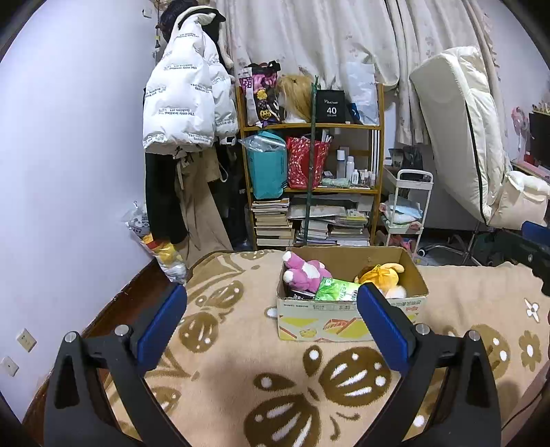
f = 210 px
Q1. Which is nearer in depth, the point at (325, 55) or the point at (326, 354)? Use a full sentence.
A1. The nearer to the camera, of the point at (325, 55) and the point at (326, 354), is the point at (326, 354).

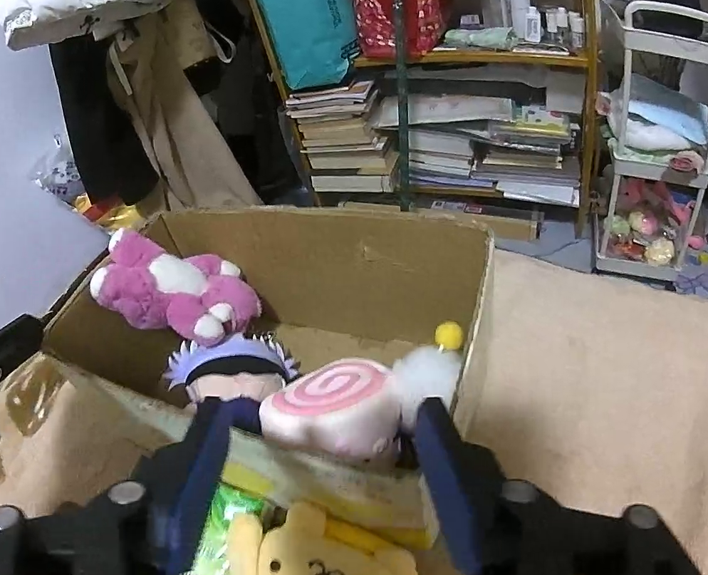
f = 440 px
Q2. Which is nearer in depth, the point at (350, 285) or the point at (503, 117)? Use a full sentence.
A2. The nearer to the camera, of the point at (350, 285) and the point at (503, 117), is the point at (350, 285).

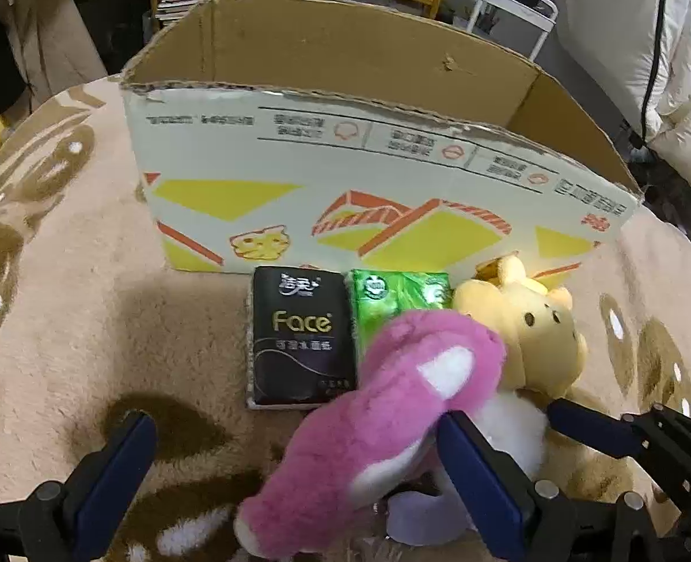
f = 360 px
Q3. Which is nearer in depth, the point at (451, 217) or the point at (53, 82)? Use a full sentence.
A3. The nearer to the camera, of the point at (451, 217) and the point at (53, 82), is the point at (451, 217).

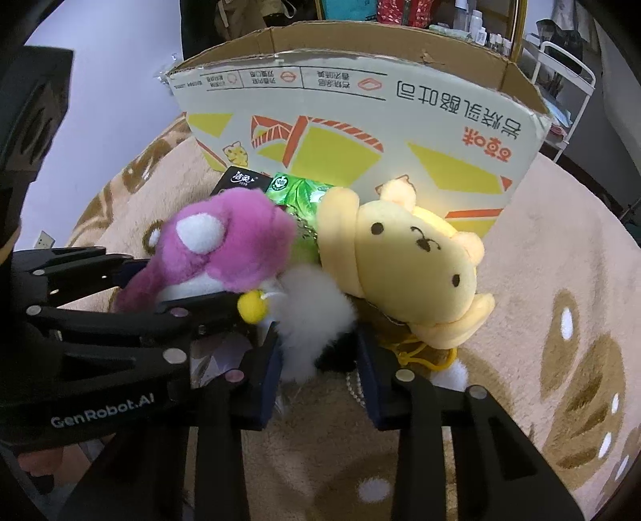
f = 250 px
Q4. Which is nearer in depth, the point at (494, 326) or the point at (273, 323)? Use a full sentence.
A4. The nearer to the camera, of the point at (494, 326) and the point at (273, 323), is the point at (273, 323).

